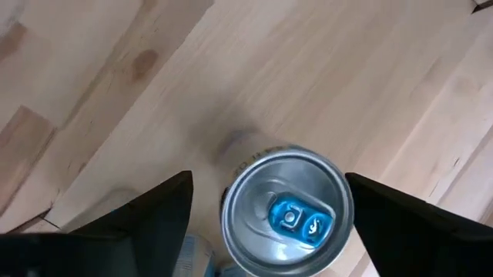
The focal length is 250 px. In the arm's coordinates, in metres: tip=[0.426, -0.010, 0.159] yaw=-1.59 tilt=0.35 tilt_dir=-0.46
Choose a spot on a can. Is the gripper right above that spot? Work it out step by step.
Can: at (288, 210)
Where the gripper would land: (275, 181)
Gap right in the picture ~ 0.002 m
Gap up in the picture ~ -0.009 m
Picture right, in the arm's axes = (cos(yaw), sin(yaw)) = (cos(-1.59), sin(-1.59)) = (-0.019, -1.000)
Picture up, in the arm's axes = (-sin(yaw), cos(yaw)) = (1.000, -0.019)
Move = gap right * picture right + gap up * picture up = 0.002 * (-0.019, -1.000) + (-0.009) * (1.000, -0.019) = (-0.009, -0.002) m
New position = tip + move = (0.426, -0.010) + (-0.009, -0.002) = (0.417, -0.012) m
Length of the move = sqrt((-0.009)**2 + (-0.002)**2) = 0.009 m
Lined up (within 0.02 m)? 0.009 < 0.02, so yes
